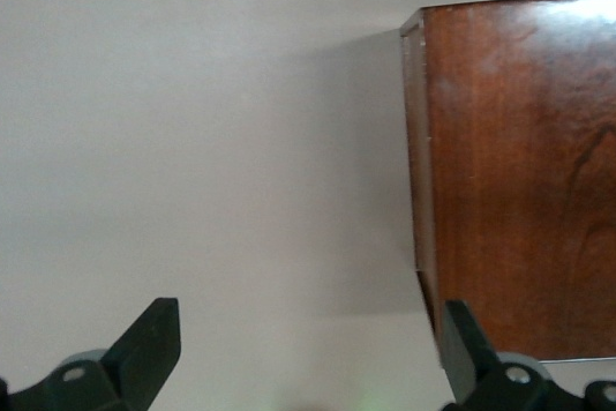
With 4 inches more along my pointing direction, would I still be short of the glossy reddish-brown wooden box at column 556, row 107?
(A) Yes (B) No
A

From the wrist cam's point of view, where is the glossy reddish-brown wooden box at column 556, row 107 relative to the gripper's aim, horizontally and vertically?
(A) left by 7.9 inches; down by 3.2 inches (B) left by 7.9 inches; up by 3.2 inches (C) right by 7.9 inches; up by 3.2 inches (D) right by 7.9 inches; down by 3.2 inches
C

